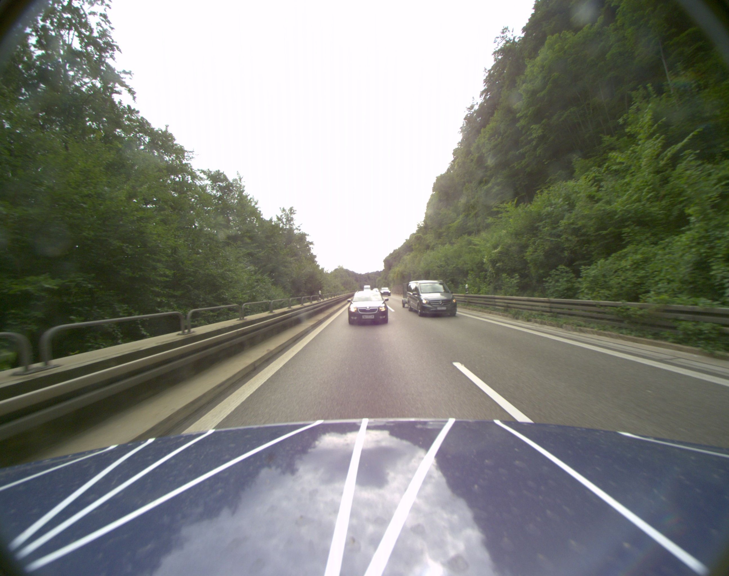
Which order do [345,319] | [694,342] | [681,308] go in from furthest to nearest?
[345,319], [681,308], [694,342]

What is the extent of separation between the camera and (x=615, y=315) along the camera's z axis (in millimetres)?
6733

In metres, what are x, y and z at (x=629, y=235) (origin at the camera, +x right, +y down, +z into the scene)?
(9.73, -2.03, 9.47)

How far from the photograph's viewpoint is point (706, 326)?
4.97m

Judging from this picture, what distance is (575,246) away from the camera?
34.6 ft

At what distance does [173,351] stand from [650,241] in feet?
44.5

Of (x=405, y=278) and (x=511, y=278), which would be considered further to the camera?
(x=405, y=278)

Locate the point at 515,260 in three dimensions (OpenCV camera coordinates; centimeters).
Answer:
(833, -172, 1427)

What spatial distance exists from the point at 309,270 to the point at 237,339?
2625 centimetres

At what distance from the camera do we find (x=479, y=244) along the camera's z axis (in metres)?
20.6

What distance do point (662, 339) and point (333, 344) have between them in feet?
26.0

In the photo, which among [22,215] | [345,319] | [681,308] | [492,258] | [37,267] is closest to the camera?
[681,308]

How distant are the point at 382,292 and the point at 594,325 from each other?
44.0 metres

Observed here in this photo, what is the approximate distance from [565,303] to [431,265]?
19483 millimetres

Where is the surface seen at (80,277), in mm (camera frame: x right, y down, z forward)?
(-8868, -410, 7946)

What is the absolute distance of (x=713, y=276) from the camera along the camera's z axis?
5319 millimetres

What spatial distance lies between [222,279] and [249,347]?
889 cm

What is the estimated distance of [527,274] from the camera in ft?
40.6

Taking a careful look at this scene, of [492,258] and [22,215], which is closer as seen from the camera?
[22,215]

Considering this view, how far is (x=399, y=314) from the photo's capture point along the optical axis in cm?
1617

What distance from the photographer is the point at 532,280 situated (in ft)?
42.0

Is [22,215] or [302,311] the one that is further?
[302,311]

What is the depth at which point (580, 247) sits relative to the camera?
33.8 ft
